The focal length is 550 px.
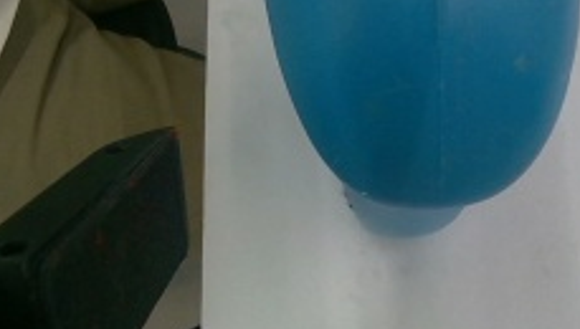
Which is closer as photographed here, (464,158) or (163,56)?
(464,158)

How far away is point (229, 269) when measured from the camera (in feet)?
0.79

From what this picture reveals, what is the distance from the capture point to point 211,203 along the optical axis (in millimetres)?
247

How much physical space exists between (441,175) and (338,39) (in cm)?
2.7

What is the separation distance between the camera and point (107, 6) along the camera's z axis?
0.44 metres

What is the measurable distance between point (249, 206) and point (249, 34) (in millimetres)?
79

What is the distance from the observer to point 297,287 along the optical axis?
234 millimetres

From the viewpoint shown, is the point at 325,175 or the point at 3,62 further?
the point at 3,62

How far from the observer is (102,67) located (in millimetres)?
374

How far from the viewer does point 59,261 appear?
67 millimetres

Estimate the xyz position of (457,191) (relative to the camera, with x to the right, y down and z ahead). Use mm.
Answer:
(27, 4, 86)

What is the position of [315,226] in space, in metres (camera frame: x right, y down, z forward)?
(0.012, 0.026, 0.237)

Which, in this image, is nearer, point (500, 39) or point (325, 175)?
point (500, 39)

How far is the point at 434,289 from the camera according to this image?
0.22 metres

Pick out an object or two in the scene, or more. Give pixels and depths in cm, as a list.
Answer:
- bottle (421, 31): 7.0 cm

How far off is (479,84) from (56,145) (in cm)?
32.3

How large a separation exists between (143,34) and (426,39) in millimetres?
419

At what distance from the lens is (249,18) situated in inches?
10.17
